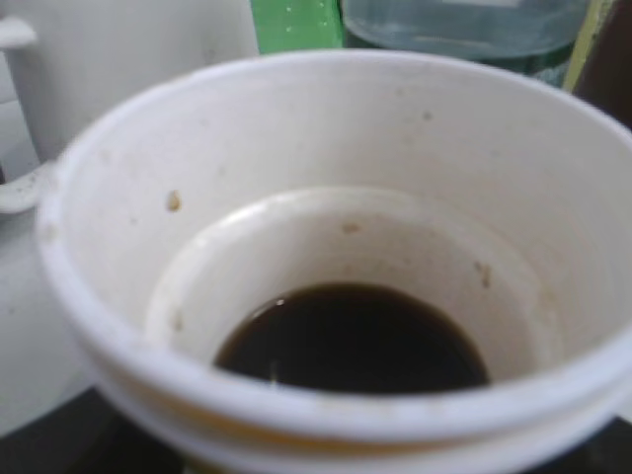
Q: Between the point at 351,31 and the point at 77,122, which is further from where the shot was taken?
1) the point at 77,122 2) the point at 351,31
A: 1) the point at 77,122
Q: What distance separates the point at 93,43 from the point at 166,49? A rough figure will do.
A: 2 centimeters.
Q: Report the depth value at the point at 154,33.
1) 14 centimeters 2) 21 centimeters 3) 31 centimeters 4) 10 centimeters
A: 1) 14 centimeters
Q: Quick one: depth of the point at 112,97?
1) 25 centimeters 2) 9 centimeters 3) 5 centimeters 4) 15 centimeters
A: 4) 15 centimeters
